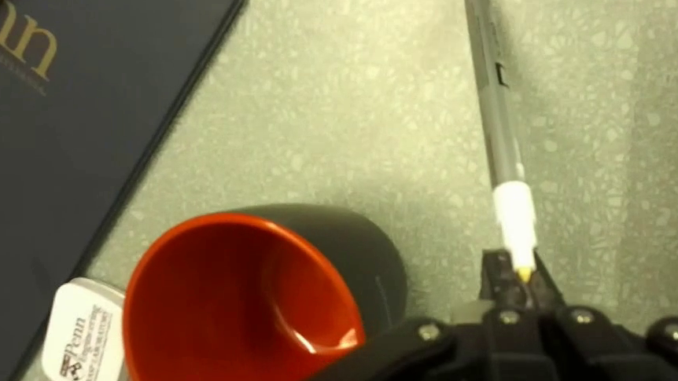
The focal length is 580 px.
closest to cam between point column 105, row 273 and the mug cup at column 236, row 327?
The mug cup at column 236, row 327 is nearer the lens.

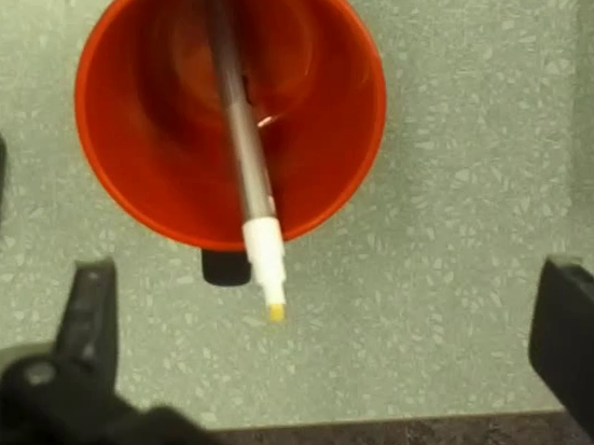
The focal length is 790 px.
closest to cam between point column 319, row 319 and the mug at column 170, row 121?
The mug at column 170, row 121 is nearer the lens.

